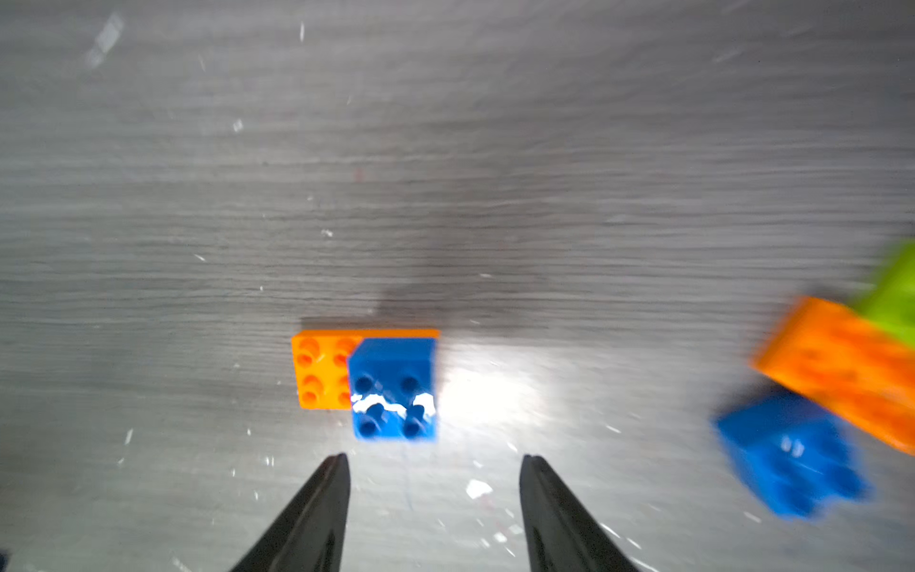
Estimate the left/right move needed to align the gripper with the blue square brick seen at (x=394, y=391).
left by 19 mm
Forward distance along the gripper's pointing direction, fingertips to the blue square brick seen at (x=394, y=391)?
approx. 23 mm
